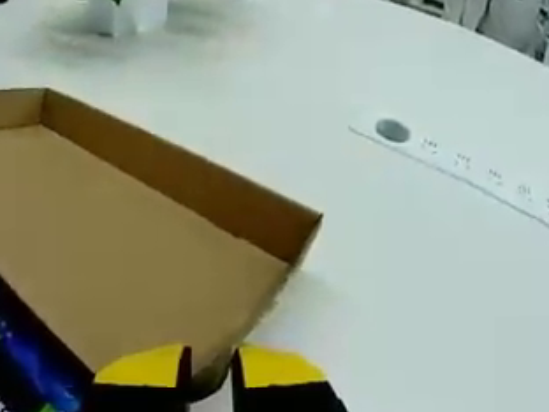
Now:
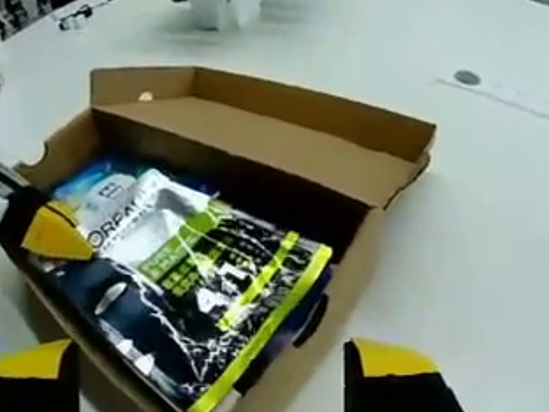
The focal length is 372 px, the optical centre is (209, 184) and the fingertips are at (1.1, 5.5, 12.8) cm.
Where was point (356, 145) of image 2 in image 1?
[216, 227]
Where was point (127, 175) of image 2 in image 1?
out of view
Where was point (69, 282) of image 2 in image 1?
out of view
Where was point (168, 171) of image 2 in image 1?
out of view
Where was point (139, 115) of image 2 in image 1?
out of view
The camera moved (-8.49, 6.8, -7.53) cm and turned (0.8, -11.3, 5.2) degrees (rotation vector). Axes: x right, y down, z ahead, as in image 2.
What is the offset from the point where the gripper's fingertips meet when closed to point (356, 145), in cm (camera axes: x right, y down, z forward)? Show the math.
Same point in image 1: (216, 227)
Lens distortion: small
With the camera's turn undone = (216, 227) rotated by (-0.8, 11.3, -5.2) degrees = (295, 229)
Parallax in y = 229 − 145 = 84 px
Pixels from centre = 229 − 184 = 45 px
Depth = (focal length × move down − pixels from centre × move ahead) ÷ parallax = (372 × 6.8 − 45 × (-7.53)) ÷ 84 = (2529.6 − (-338.85)) ÷ 84 = 2868.45 ÷ 84 = 34.1 cm
Right of the camera ≈ 14.3 cm
Down from the camera ≈ -3.8 cm
From the fingertips = (right, down, depth) − fingertips = (14.3, -3.8, 34.1) − (1.1, 5.5, 12.8) = (13.2, -9.3, 21.3) cm
Would closing now pinch that exact spot? no
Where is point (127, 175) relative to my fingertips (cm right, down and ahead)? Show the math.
Same point in image 1: out of view, so can't triangulate
Estimated depth ≈ 34.5 cm
Right of the camera = (x − centre x) × depth ÷ focal length = (127 − 209) × 34.5 ÷ 372 = -7.6 cm
Down from the camera = (y − centre y) × depth ÷ focal length = (175 − 184) × 34.5 ÷ 372 = -0.8 cm
From the fingertips = (right, down, depth) − fingertips = (-7.6, -0.8, 34.5) − (1.1, 5.5, 12.8) = (-8.7, -6.3, 21.7) cm
Would closing now pinch that exact spot? no
